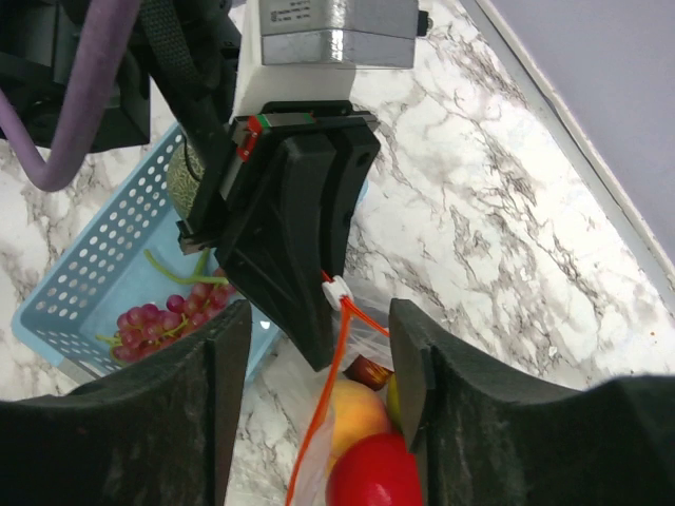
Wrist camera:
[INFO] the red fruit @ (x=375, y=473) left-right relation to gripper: right
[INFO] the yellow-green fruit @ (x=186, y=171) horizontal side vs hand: left
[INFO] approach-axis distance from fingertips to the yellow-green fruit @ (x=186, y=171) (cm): 21.6
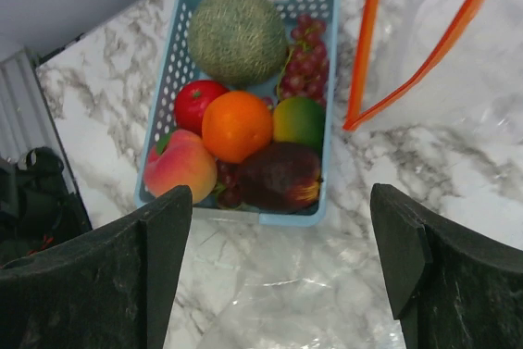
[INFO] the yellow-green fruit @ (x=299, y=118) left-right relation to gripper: right
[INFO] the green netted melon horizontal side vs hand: left
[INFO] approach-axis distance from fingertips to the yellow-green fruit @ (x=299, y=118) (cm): 19.2
